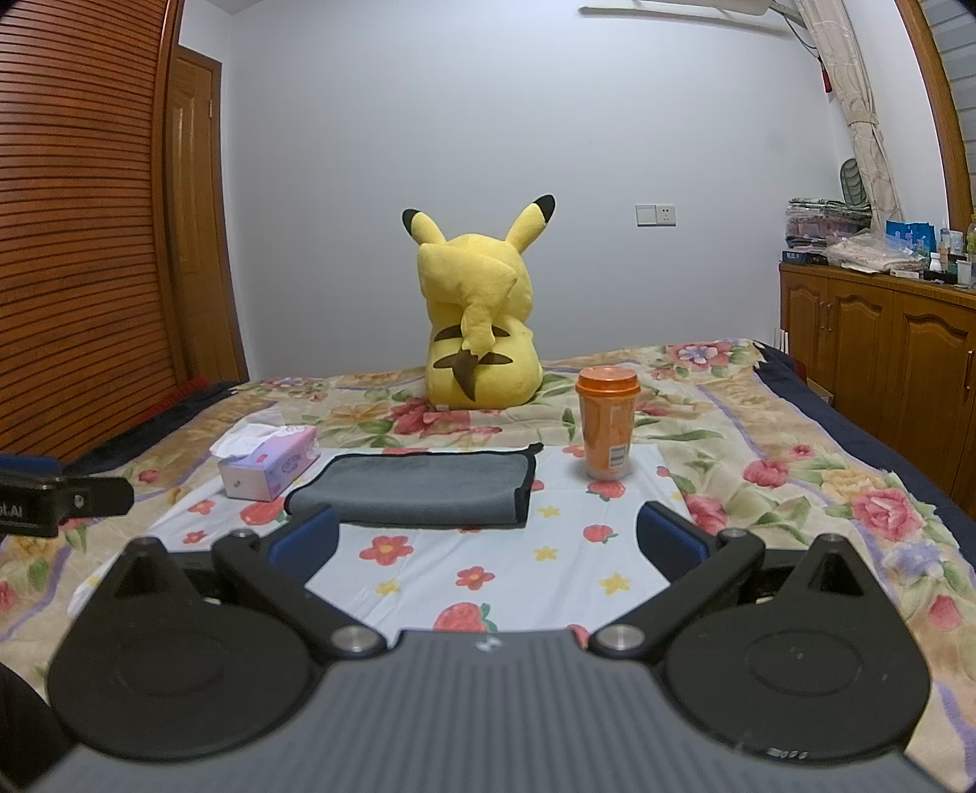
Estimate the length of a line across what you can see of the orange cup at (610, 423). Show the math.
Real span ≈ 6.5 cm
Edges: (582, 423), (633, 423)
Span in the image = 633 - 582 = 51 px
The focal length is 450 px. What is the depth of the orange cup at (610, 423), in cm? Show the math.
Depth = focal length · real span / span in the image = 450 · 6.5 / 51 = 57.4 cm
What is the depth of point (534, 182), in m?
1.70
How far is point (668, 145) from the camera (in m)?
1.58
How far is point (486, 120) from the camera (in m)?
1.63
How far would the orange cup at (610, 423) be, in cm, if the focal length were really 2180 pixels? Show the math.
Depth = focal length · real span / span in the image = 2180 · 6.5 / 51 = 277.8 cm
